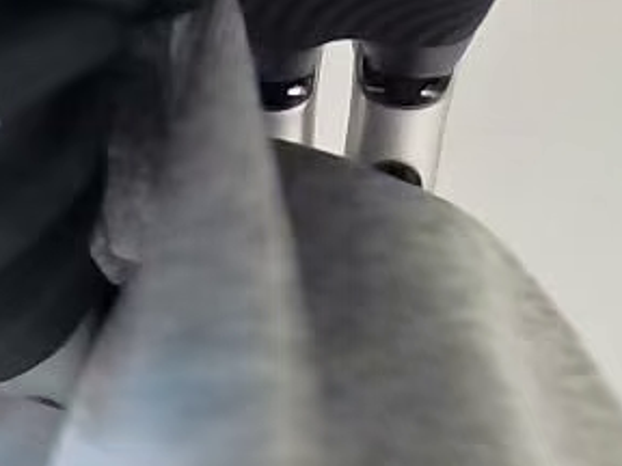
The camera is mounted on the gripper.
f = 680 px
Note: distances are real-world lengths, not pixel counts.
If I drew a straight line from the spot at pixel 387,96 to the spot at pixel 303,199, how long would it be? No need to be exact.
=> 3 cm
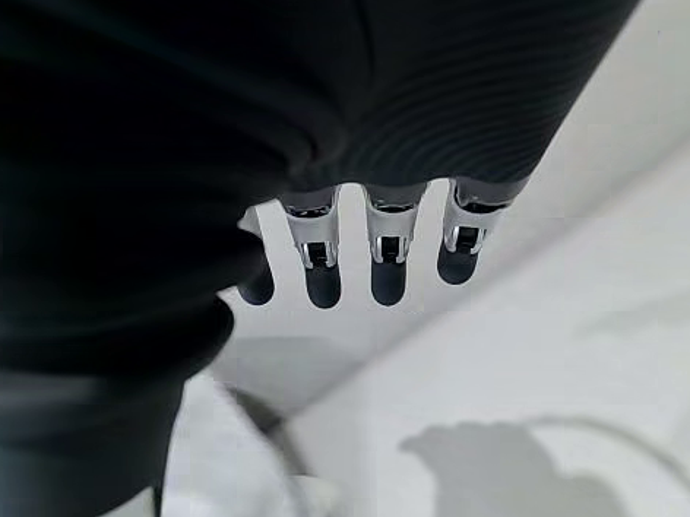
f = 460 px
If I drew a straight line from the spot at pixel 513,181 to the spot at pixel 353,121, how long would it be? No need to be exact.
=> 5 cm
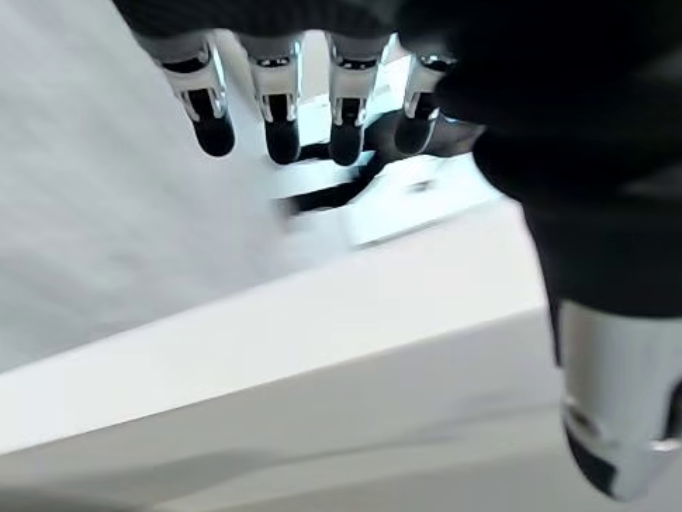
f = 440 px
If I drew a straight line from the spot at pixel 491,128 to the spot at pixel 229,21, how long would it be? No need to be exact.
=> 5 cm
